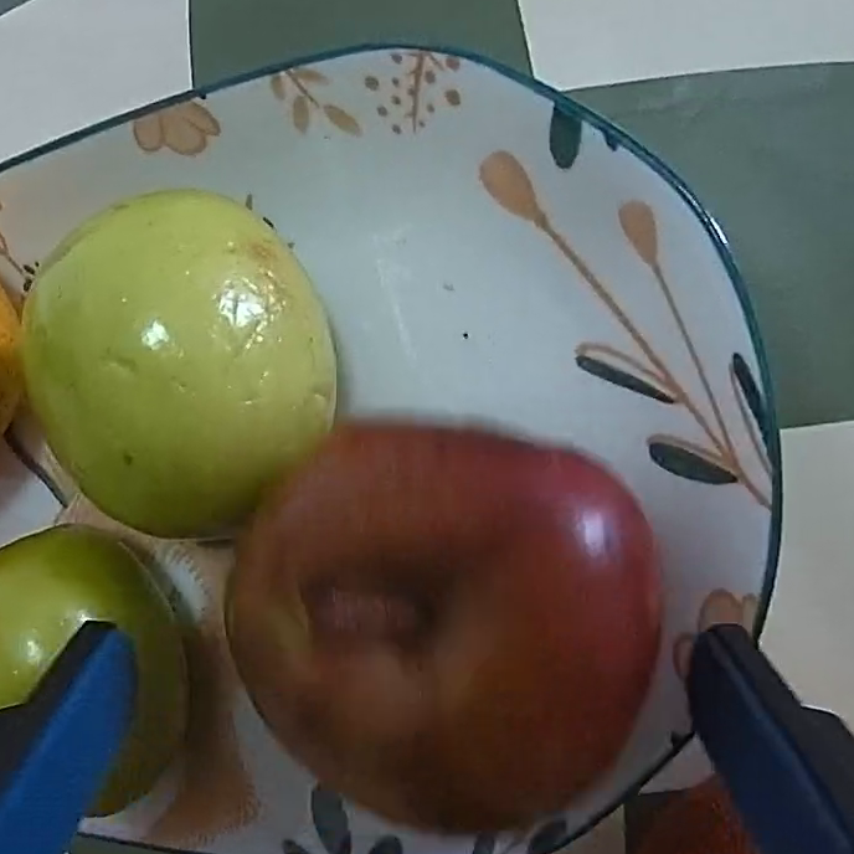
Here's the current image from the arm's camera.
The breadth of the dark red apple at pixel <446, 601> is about 5.7 centimeters.
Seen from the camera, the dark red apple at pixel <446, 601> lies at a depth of 9.0 centimeters.
